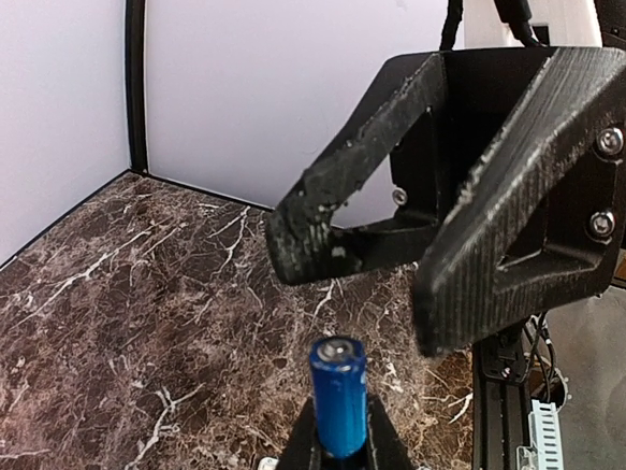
From the camera's angle, does the blue battery at (337, 357) head right if it's pushed away from the small screw at (609, 139)?

No.

If some code reports x(the small screw at (609, 139)) < x(the blue battery at (337, 357)) for this photo, which way across the image, left or right, does its x-axis run?

Left.

